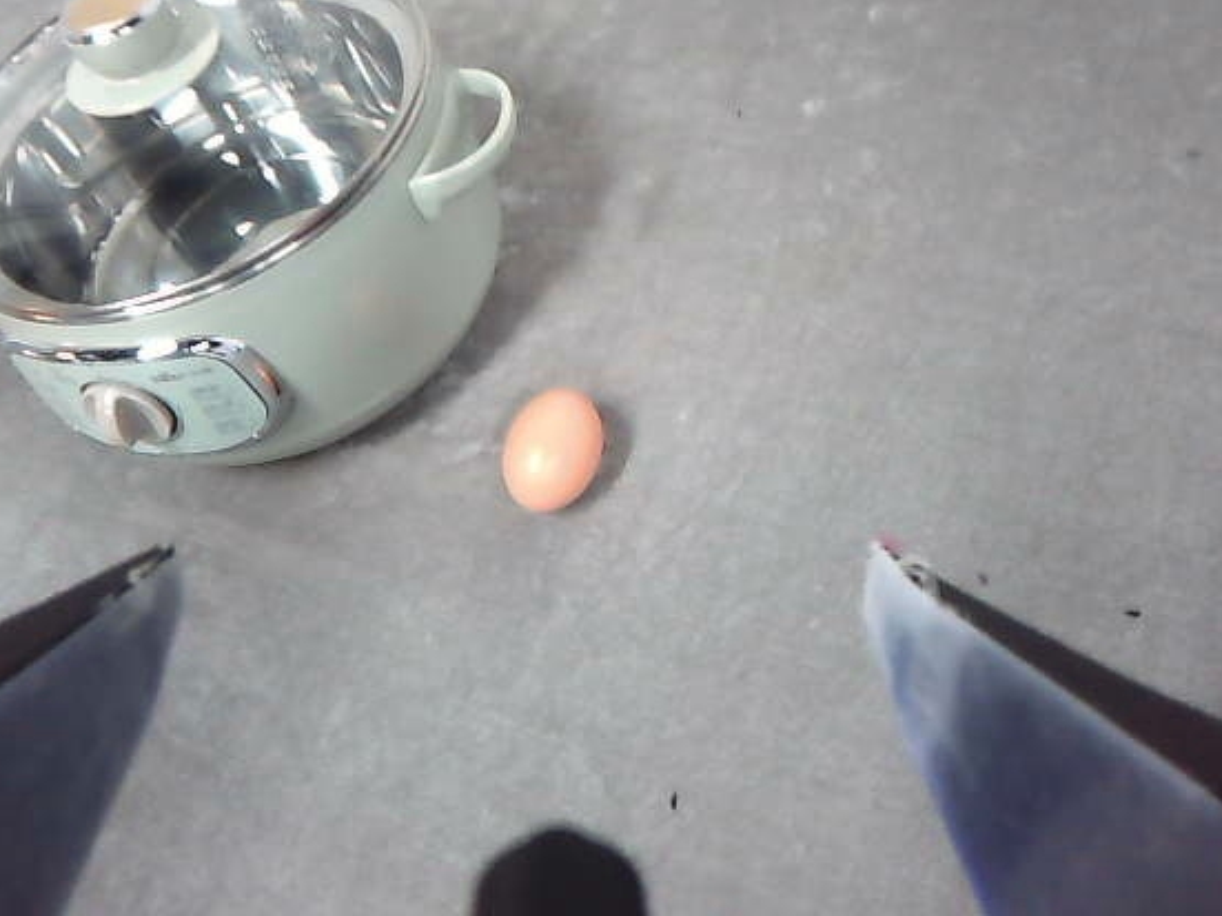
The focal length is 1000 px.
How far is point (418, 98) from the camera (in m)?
0.420
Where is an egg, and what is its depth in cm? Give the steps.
Pixel: (553, 455)
Endpoints: (524, 507), (581, 392)
Apparent size = √((581 - 524)² + (507 - 392)²) = 128 px
Actual size ≈ 5.7 cm
Depth = focal length × actual size / apparent size = 1000 × 5.7 / 128 = 44.5 cm
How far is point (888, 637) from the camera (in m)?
0.128
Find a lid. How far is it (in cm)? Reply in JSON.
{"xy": [211, 105], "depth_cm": 51.3}
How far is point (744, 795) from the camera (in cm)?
36.9
